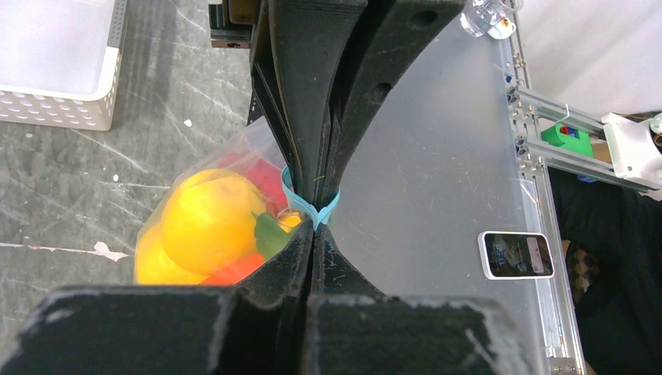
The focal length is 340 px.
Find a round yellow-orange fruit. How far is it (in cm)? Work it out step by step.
Position in the image: (215, 205)
Edge pixels: (190, 177), (233, 263)
Size in the image = sqrt((233 - 190)^2 + (263 - 177)^2) = 96 px
Real size: about 7.1 cm
Depth = focal length * real size / size in the image = 340 * 7.1 / 96 = 25.1 cm
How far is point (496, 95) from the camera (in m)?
0.685
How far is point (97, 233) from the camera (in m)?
0.355
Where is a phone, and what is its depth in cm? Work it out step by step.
Position in the image: (516, 255)
Edge pixels: (516, 232), (516, 279)
Size in the image = 279 - 232 = 47 px
Real size: about 7.8 cm
Depth = focal length * real size / size in the image = 340 * 7.8 / 47 = 56.4 cm
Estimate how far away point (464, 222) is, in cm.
54.6
